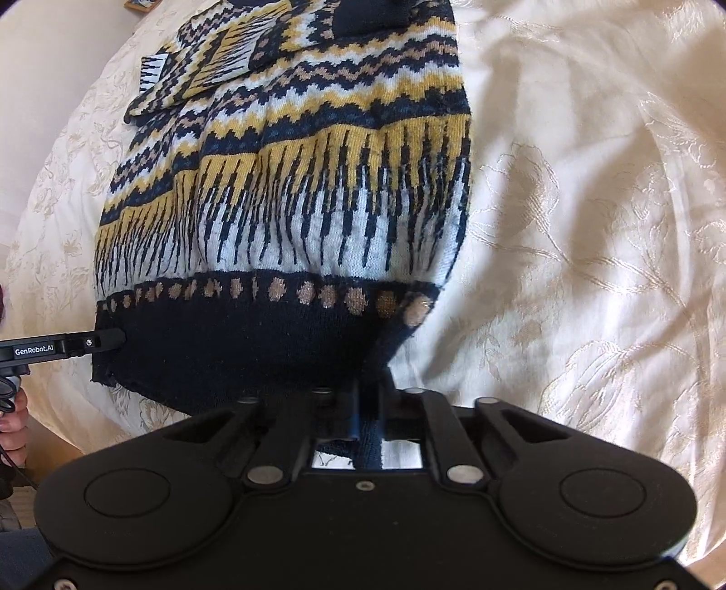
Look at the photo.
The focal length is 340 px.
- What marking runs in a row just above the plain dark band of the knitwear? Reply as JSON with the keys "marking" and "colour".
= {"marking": "dots", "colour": "brown"}
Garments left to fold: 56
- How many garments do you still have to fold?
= I still have 56 garments to fold.
- Looking at this photo, what's the depth of the navy ribbed hem near column 236, row 359? In mm, please. Leave out the unit.
= 172
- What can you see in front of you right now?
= I see a knitted garment in navy, mustard, white and brown spread on a cream surface, with my black gripper at its near edge and another gripper at the left.
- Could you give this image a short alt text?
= A robot gripper holds the dark edge of a patterned knit garment laid out on a cream cover.
